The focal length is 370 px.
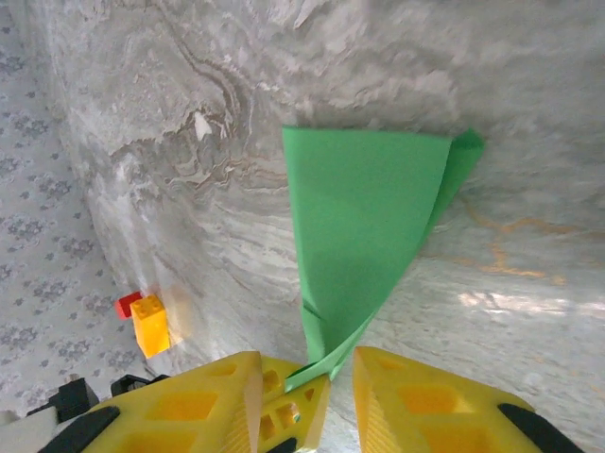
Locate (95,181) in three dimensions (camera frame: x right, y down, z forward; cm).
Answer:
(-30.8, -6.7, 54.0)

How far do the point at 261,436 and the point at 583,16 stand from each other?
19.2 cm

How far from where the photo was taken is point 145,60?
0.275m

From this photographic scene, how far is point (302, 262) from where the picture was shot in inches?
7.62

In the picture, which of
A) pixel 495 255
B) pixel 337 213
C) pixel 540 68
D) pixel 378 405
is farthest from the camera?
pixel 337 213

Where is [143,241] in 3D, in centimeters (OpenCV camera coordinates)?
(-19.2, 1.7, 44.0)

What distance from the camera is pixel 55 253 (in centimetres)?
64.9

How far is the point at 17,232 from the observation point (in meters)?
0.619

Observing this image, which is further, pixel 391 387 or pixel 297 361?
pixel 297 361

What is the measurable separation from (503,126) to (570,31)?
0.026 meters

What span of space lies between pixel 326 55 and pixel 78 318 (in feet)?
2.318

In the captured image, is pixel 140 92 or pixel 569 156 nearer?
pixel 569 156

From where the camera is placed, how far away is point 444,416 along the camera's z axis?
5.9 cm

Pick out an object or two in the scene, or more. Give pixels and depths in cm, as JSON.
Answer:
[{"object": "small orange block", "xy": [149, 326], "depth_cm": 45.6}]

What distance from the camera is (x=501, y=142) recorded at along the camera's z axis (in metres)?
0.107

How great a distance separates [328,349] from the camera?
19.5 centimetres

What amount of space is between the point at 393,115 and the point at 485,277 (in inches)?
2.54

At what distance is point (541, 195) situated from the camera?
0.104 meters
